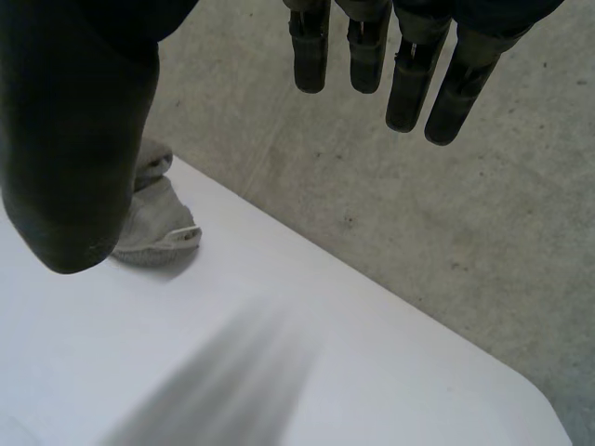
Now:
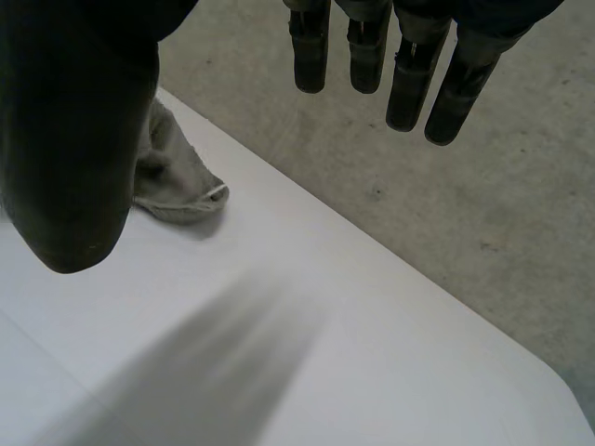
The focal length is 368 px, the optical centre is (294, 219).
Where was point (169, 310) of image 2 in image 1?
[146, 360]
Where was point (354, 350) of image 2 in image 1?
[334, 383]
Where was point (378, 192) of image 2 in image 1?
[350, 220]
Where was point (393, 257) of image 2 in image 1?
[369, 283]
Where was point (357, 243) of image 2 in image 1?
[333, 272]
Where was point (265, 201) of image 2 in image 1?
[239, 237]
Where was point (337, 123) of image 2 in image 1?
[305, 156]
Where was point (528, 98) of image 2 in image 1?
[481, 126]
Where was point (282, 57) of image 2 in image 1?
[249, 96]
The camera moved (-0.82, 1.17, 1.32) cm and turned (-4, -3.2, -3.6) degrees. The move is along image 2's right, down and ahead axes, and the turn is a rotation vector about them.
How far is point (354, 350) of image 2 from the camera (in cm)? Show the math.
Same point in image 1: (334, 383)
Lens distortion: small
Without the rotation = (334, 383) rotated by (4, 3.2, 3.6) degrees = (344, 357)
Shift in x = 344 − 354 = -10 px
Pixels from centre = 344 − 294 = 50 px
Depth = (focal length × move right − pixels from centre × move ahead) ÷ shift = (368 × (-0.82) − 50 × 1.32) ÷ (-10) = (-301.76 − 66) ÷ (-10) = -367.76 ÷ (-10) = 36.8 cm
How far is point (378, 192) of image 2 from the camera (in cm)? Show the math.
Same point in image 1: (350, 220)
Lens distortion: small
Without the rotation = (350, 220) rotated by (4, 3.2, 3.6) degrees = (372, 198)
Shift in x = 372 − 378 = -6 px, too small to triangulate
Depth ≈ 66.7 cm
